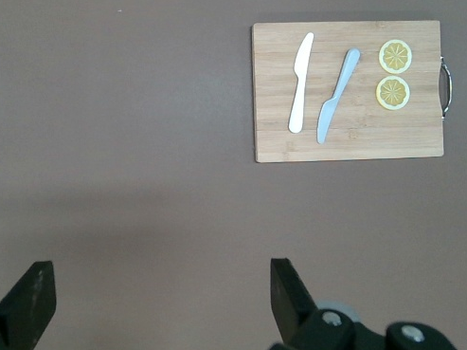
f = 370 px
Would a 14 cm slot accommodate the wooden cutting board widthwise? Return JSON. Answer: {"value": false}
